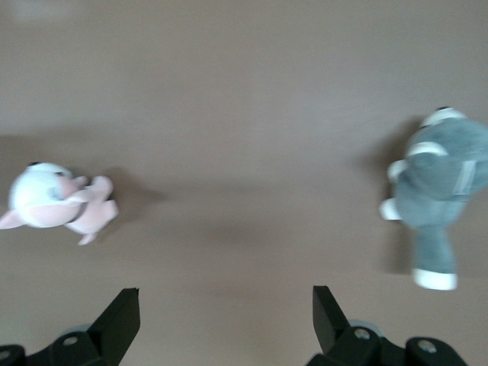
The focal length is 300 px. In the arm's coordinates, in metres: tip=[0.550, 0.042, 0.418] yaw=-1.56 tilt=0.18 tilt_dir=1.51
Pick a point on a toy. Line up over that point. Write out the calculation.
Toy: at (443, 171)
Spot straight below the gripper: (277, 192)
Offset right in the image ≈ 0.232 m
Offset up in the image ≈ 0.049 m
Image right, in the arm's axes = (cos(yaw), sin(yaw)) = (cos(-1.56), sin(-1.56)) = (0.011, -1.000)
Image up, in the arm's axes = (-sin(yaw), cos(yaw)) = (1.000, 0.011)
Move = offset right × image right + offset up × image up = 0.232 × (0.011, -1.000) + 0.049 × (1.000, 0.011) = (0.052, -0.231) m
Goal = tip + move = (0.550, 0.042) + (0.052, -0.231) = (0.602, -0.189) m
Length of the move = √(0.052² + (-0.231)²) = 0.237 m
Lined up before the move (within 0.02 m)? 0.237 ≥ 0.02, so no
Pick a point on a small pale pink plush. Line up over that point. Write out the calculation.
Small pale pink plush: at (48, 198)
Spot straight below the gripper: (277, 192)
Offset right in the image ≈ -0.362 m
Offset up in the image ≈ 0.008 m, after correcting for the viewing angle (in raw pixels, the point is below the landing spot)
Image right, in the arm's axes = (cos(yaw), sin(yaw)) = (cos(-1.56), sin(-1.56)) = (0.011, -1.000)
Image up, in the arm's axes = (-sin(yaw), cos(yaw)) = (1.000, 0.011)
Move = offset right × image right + offset up × image up = -0.362 × (0.011, -1.000) + 0.008 × (1.000, 0.011) = (0.004, 0.362) m
Goal = tip + move = (0.550, 0.042) + (0.004, 0.362) = (0.554, 0.404) m
Length of the move = √(0.004² + 0.362²) = 0.362 m
Lined up before the move (within 0.02 m)? 0.362 ≥ 0.02, so no
